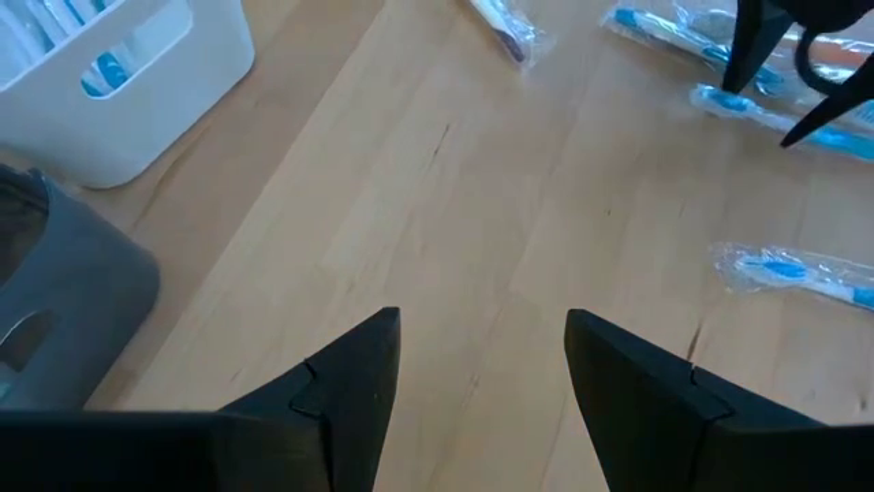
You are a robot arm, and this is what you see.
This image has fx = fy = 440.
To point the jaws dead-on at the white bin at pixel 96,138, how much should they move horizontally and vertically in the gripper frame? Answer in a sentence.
That's 0.165 m left and 0.036 m up.

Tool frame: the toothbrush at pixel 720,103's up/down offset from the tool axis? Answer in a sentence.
Moving 0.049 m up aligns it.

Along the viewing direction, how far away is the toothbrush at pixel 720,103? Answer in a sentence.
The camera is 0.276 m from the toothbrush at pixel 720,103.

